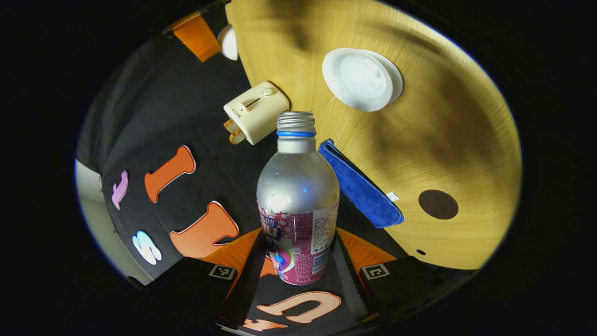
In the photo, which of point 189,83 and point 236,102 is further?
point 189,83

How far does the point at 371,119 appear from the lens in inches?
8.14

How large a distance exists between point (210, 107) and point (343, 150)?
19.32 inches

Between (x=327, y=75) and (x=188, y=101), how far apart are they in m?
0.56

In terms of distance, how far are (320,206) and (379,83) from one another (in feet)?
0.45

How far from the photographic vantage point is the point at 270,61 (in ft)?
0.92

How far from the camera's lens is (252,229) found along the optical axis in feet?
1.50

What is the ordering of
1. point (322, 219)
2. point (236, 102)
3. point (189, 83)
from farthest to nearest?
point (189, 83) > point (236, 102) > point (322, 219)

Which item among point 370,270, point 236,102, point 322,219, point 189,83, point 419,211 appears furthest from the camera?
point 189,83

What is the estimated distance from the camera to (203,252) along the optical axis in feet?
1.23

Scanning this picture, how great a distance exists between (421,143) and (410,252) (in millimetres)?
580

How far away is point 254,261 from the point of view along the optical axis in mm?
87

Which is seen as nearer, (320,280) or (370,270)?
(370,270)

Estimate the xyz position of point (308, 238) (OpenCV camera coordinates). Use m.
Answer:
(0.007, 0.053, 0.093)

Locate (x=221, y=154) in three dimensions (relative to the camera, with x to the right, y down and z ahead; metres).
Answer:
(-0.253, -0.061, 0.446)

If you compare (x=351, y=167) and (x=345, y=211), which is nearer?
(x=351, y=167)

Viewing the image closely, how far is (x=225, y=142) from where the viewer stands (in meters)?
0.45

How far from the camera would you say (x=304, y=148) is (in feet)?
0.31

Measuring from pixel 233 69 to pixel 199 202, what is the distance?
0.62 meters

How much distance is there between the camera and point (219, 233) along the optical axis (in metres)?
0.41

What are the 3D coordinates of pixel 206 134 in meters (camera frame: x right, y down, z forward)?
(-0.316, -0.143, 0.434)

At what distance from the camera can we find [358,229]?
1.477 feet

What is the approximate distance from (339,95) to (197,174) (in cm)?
49.2
